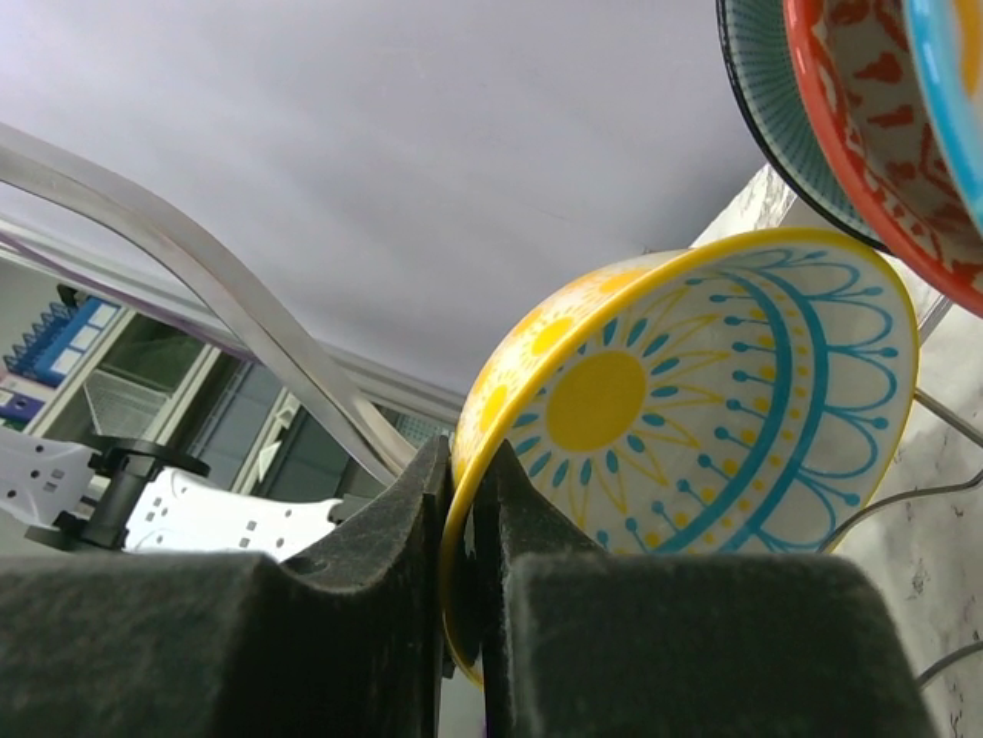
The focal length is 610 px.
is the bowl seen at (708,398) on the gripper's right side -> Yep.
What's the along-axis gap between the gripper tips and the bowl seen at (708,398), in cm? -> 2 cm.
